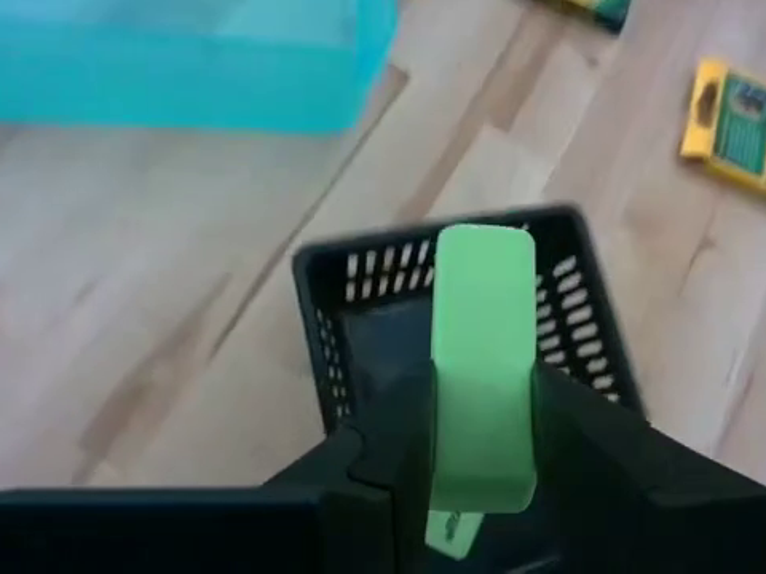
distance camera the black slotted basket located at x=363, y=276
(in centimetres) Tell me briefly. From the lens, the black slotted basket located at x=363, y=276 is about 20.2 centimetres away.
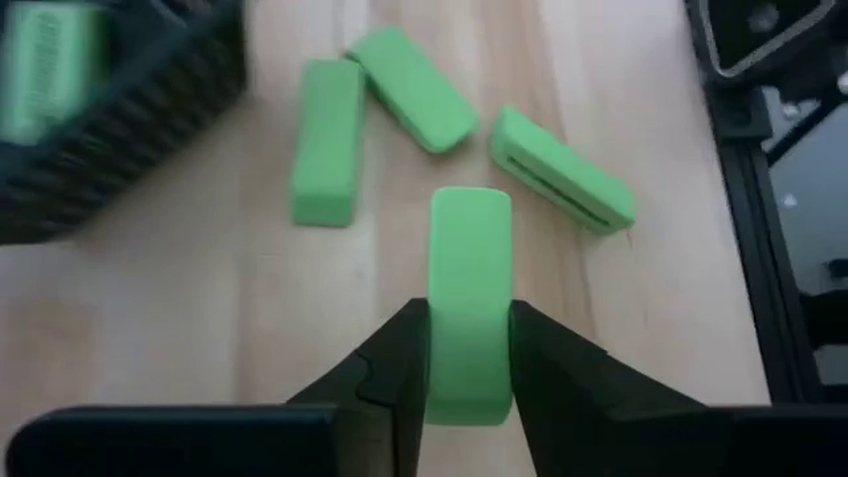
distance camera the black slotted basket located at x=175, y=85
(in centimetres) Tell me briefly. From the lens, the black slotted basket located at x=175, y=85 is about 11.5 centimetres away.
